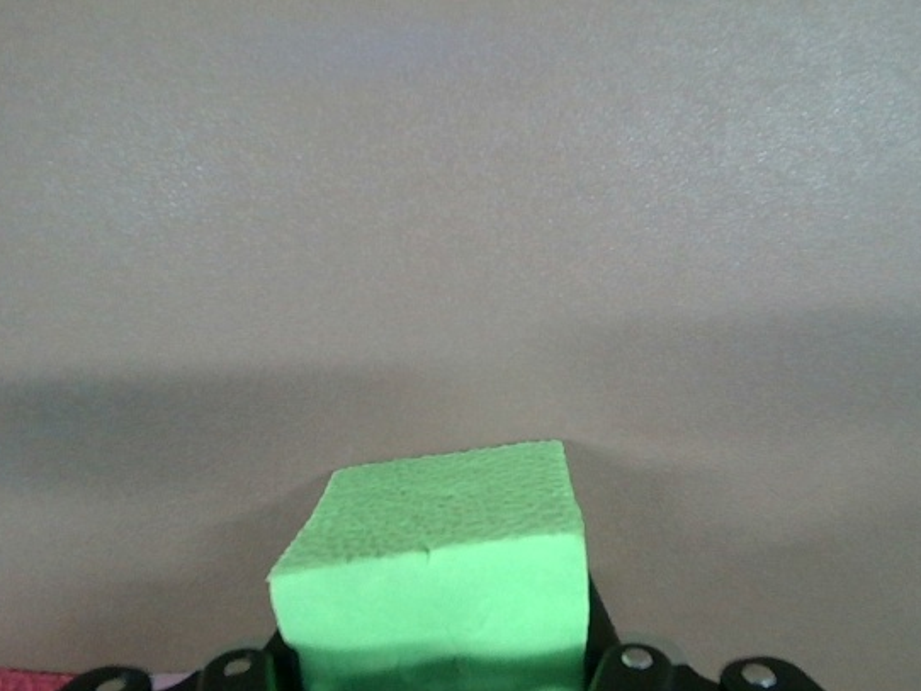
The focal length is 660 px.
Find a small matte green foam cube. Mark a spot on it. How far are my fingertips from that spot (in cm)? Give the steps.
Where the fingertips would meet: pixel (455, 593), depth ≈ 16.4 cm
Small matte green foam cube: pixel (432, 584), depth ≈ 11.9 cm
Forward = object depth - fingertip depth = 11.9 - 16.4 = -4.5 cm
Right of the fingertips ≈ -0.1 cm
Down from the fingertips ≈ -1.8 cm
Total distance = √(forward² + right² + down²) = √((-4.5)² + (-0.1)² + (-1.8)²) = 4.8 cm
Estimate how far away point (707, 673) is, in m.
0.183
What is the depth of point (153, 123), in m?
0.163
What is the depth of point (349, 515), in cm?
14.1
